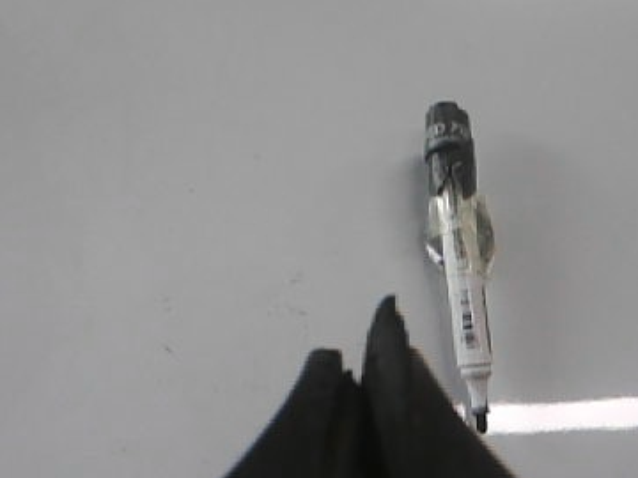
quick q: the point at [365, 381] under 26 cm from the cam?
Yes.
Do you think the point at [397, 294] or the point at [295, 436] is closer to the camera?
The point at [295, 436] is closer to the camera.
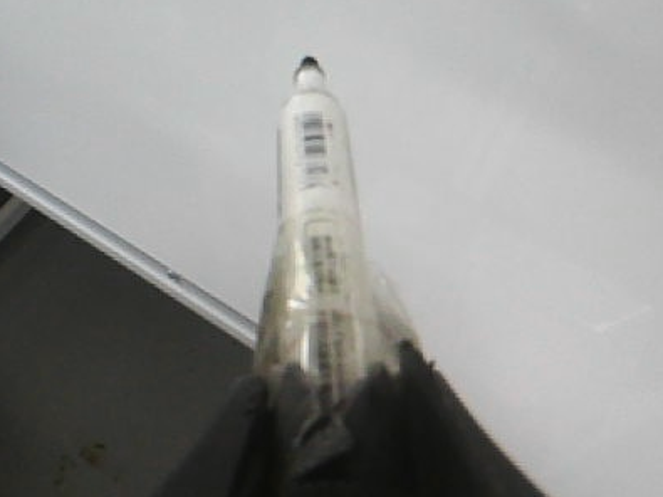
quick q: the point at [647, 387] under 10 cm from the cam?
No.
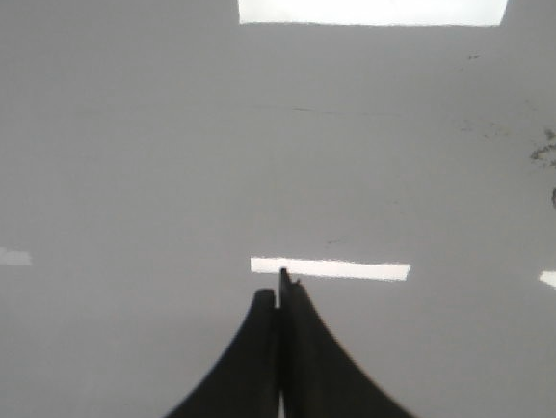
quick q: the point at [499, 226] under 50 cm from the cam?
Yes.
